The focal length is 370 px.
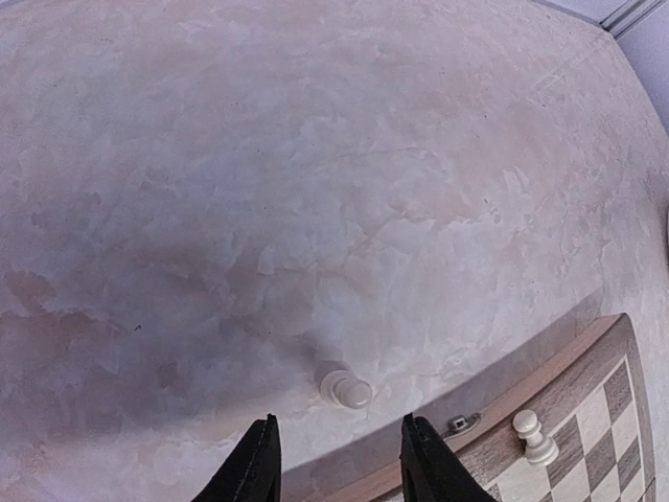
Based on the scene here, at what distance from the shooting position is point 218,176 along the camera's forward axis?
0.515 feet

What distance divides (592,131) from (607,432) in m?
0.25

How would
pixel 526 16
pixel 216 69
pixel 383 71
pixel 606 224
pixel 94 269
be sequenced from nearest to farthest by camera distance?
pixel 94 269 < pixel 216 69 < pixel 383 71 < pixel 606 224 < pixel 526 16

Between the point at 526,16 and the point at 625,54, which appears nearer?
the point at 526,16

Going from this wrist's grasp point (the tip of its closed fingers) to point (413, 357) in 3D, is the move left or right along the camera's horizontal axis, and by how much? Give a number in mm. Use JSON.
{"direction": "right", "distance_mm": 34}

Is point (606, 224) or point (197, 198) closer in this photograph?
point (197, 198)

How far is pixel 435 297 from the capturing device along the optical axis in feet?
0.57

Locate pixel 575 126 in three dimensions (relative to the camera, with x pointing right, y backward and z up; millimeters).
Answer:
(202, -254, 106)

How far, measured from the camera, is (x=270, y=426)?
9.0 centimetres

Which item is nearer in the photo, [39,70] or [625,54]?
[39,70]

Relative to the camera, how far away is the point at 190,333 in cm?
13.8

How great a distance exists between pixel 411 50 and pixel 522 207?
12.3cm

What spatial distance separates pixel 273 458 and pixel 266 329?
6.4 cm

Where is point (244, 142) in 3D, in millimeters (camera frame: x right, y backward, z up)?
(-43, -164, 51)

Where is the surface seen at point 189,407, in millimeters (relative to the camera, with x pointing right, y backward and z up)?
(-58, -130, -62)

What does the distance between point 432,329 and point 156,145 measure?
0.15m

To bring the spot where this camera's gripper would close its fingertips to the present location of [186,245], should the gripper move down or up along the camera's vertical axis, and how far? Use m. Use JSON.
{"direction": "up", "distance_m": 0.054}

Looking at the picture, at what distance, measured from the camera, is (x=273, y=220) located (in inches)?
6.27

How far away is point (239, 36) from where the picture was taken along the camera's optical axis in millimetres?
179

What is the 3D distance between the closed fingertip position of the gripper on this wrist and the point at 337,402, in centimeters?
5.5

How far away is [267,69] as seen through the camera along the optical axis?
178mm

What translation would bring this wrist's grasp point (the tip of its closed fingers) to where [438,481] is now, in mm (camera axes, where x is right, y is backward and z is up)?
(20, 31, 4)

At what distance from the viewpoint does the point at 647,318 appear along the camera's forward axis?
231 millimetres

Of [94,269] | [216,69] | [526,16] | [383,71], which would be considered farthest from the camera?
[526,16]

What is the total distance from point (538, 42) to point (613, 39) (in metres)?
0.27

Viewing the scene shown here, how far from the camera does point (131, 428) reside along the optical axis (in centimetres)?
12.1

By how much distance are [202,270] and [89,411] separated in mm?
78
